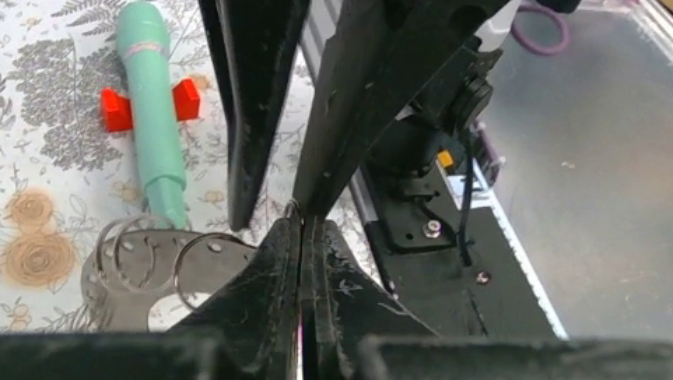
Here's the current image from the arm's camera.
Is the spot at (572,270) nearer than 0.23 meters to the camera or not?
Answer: no
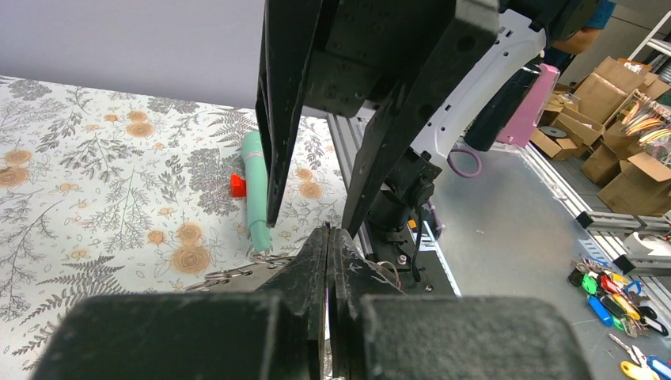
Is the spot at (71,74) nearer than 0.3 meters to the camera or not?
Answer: no
